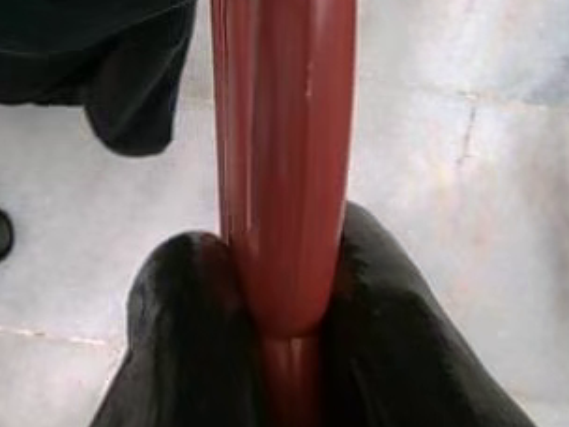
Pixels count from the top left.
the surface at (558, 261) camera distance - 877 millimetres.
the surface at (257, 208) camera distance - 66 millimetres.
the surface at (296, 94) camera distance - 63 millimetres.
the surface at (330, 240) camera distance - 68 millimetres.
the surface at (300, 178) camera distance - 64 millimetres.
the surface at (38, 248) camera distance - 725 millimetres.
